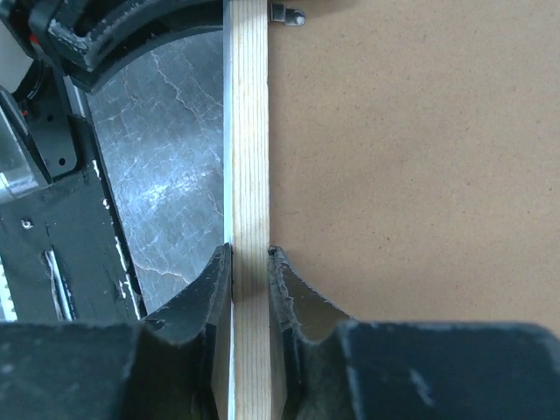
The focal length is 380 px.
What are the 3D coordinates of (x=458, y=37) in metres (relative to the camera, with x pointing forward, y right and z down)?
(0.187, 0.085, -0.083)

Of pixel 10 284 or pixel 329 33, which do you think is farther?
pixel 10 284

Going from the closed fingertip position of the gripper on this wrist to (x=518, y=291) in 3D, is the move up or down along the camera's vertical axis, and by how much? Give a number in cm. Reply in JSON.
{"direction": "down", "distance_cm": 2.2}

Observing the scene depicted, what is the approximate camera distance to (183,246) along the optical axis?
0.994 ft

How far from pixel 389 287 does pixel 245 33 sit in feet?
0.418

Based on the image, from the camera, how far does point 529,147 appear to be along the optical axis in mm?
196

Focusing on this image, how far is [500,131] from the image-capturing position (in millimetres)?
193

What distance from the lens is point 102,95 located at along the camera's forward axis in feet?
1.035

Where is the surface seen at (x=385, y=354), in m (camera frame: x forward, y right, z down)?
(0.033, 0.009, 0.012)

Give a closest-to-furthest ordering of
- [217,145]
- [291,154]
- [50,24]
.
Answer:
1. [50,24]
2. [291,154]
3. [217,145]

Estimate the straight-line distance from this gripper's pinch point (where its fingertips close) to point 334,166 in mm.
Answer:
59

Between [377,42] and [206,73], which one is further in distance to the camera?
[206,73]

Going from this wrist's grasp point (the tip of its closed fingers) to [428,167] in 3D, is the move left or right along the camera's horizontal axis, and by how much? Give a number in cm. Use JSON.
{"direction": "right", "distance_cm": 8.1}

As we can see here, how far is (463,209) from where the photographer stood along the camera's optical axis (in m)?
0.187

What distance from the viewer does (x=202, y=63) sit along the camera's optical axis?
30.4 cm

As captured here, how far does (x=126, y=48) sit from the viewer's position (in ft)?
0.492

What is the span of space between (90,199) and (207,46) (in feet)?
0.530

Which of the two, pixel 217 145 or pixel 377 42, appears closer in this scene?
pixel 377 42

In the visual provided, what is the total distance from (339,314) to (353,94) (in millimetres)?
124

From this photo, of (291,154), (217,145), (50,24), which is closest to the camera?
(50,24)

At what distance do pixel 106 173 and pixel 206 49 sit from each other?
135 millimetres

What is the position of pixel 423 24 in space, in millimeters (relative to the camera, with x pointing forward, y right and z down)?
(183, 68, -88)

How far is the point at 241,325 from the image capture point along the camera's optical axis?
0.150 metres

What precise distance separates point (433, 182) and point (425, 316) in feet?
0.205

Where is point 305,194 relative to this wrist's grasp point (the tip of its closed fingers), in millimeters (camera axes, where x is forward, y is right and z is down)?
(28, 23, -24)

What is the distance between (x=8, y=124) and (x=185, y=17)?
0.081 metres

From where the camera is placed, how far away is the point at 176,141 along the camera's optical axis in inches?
12.01
